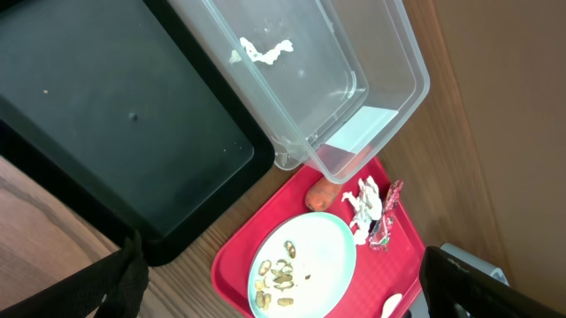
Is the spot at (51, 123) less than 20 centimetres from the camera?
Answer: No
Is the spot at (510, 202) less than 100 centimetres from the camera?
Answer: Yes
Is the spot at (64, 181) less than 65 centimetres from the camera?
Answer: Yes
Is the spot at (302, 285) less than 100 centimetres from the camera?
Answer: Yes
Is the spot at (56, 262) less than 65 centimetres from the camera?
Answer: Yes
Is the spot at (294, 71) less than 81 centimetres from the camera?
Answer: Yes
